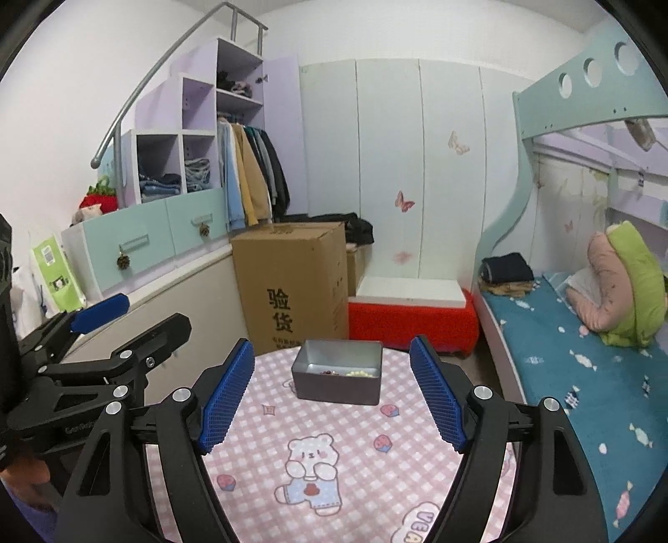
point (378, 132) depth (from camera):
5 feet
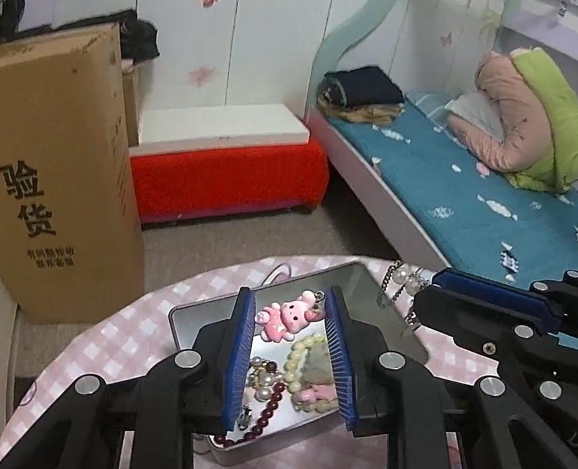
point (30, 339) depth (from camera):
3 feet
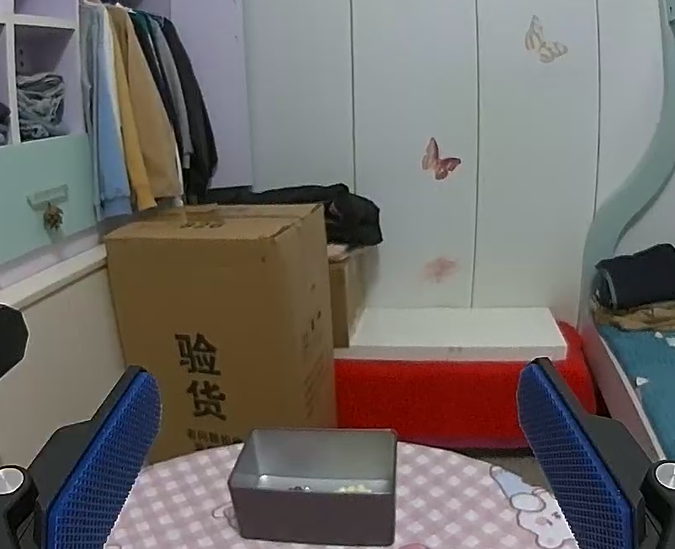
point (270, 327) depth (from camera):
4 feet
